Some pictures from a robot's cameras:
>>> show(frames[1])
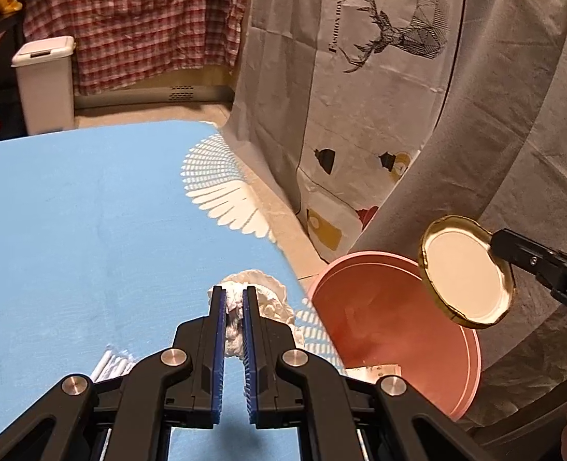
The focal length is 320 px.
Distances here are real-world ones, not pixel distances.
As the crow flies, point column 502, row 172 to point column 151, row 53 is 44.2 inches.
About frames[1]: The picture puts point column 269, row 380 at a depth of 2.8 inches.
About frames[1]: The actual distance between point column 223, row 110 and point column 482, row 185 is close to 43.8 inches.
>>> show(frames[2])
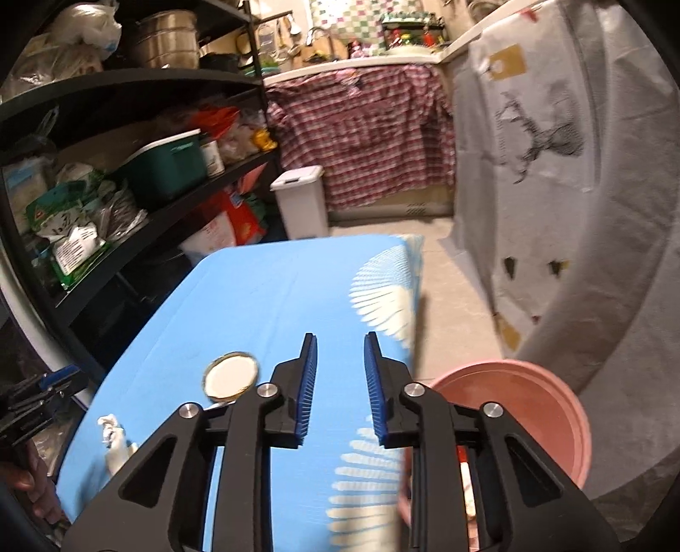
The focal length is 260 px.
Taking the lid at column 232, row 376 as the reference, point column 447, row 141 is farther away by 26.1 inches.
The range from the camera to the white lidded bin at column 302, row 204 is 41.8 inches.
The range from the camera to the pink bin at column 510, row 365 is 10.8 inches.
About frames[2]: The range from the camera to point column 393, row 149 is 41.6 inches.
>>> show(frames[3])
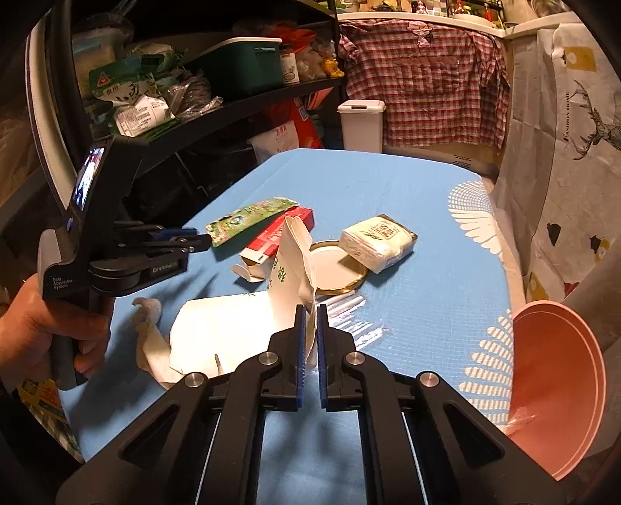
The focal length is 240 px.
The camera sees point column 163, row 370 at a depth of 5.9 inches.
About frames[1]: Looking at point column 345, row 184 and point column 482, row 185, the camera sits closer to point column 482, row 185.
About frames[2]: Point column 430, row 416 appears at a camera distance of 2.6 inches.
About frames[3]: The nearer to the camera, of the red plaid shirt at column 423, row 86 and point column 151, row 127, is point column 151, row 127.
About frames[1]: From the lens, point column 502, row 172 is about 14.6 inches away.
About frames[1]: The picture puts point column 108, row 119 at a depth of 40.4 inches.
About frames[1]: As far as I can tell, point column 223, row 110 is 49.6 inches from the camera.
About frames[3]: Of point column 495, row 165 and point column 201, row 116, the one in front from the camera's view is point column 201, row 116.
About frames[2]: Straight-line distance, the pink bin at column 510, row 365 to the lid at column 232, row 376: 14.2 inches.
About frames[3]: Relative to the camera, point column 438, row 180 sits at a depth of 14.8 inches.
